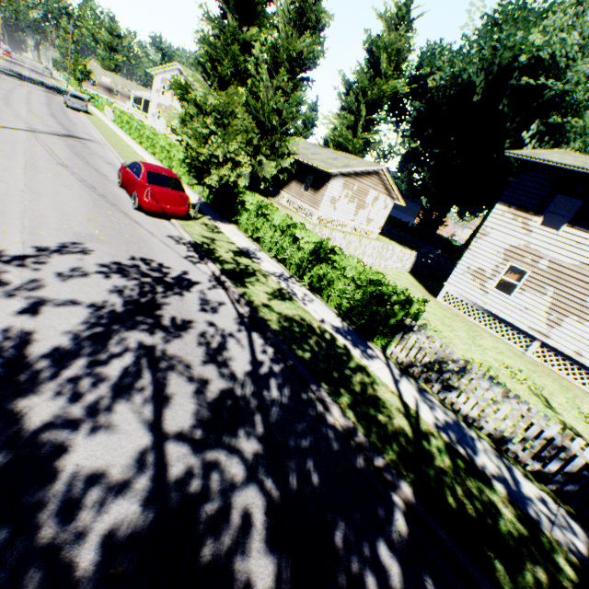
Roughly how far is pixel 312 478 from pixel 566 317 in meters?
15.2

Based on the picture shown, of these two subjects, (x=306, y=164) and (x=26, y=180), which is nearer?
(x=26, y=180)

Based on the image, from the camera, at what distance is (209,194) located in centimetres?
1309

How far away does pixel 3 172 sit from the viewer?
9828 millimetres

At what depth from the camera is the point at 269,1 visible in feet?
99.7

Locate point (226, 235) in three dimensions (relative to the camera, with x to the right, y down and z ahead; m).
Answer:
(-2.95, -2.59, 12.86)

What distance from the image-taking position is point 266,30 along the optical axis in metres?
29.1

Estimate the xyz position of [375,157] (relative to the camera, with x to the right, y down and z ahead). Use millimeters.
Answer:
(15953, -27075, 58344)

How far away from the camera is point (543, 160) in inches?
514

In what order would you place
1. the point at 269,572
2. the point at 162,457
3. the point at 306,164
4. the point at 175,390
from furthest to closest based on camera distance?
1. the point at 306,164
2. the point at 175,390
3. the point at 162,457
4. the point at 269,572

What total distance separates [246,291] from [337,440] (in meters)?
4.91

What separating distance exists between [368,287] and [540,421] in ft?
16.3

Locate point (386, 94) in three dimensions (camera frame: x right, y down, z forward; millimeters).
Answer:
(9152, -19807, 29141)

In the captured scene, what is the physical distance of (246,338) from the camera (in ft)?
22.2

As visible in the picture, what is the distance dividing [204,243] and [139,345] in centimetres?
629

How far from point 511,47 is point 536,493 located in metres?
32.1

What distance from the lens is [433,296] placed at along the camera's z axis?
60.0ft

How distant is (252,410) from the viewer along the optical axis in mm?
4957

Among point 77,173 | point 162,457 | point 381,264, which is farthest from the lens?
point 381,264

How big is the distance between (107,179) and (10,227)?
7903mm

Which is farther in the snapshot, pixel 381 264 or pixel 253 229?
pixel 381 264

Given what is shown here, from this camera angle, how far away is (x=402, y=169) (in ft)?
206

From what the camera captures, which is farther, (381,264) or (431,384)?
(381,264)
